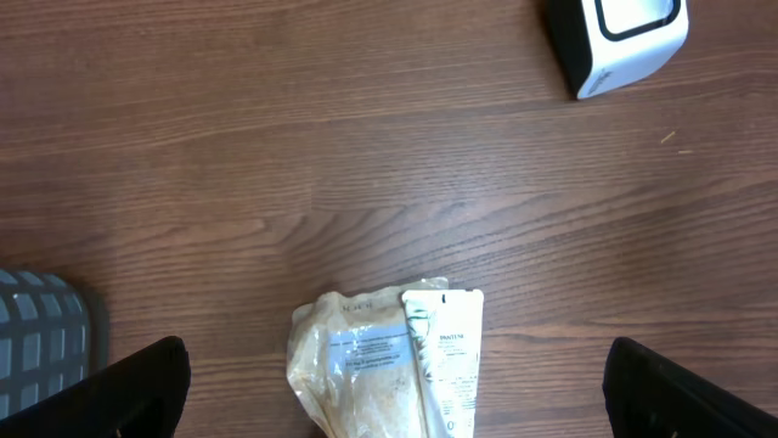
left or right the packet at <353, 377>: Left
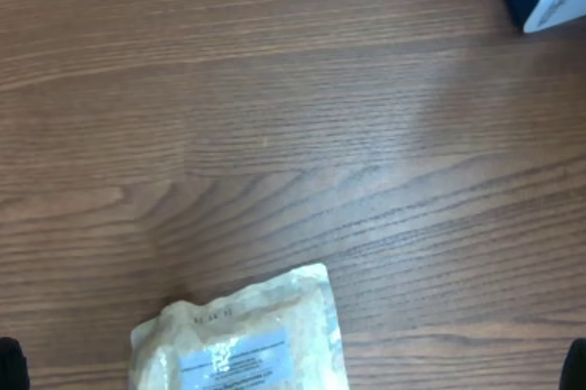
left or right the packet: Left
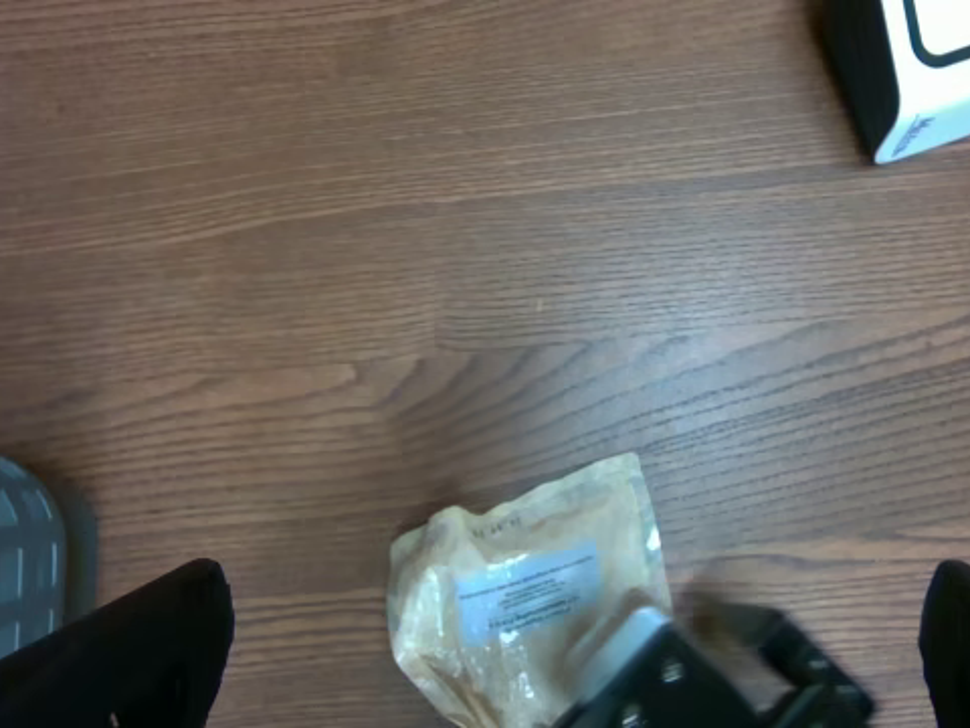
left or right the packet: Left
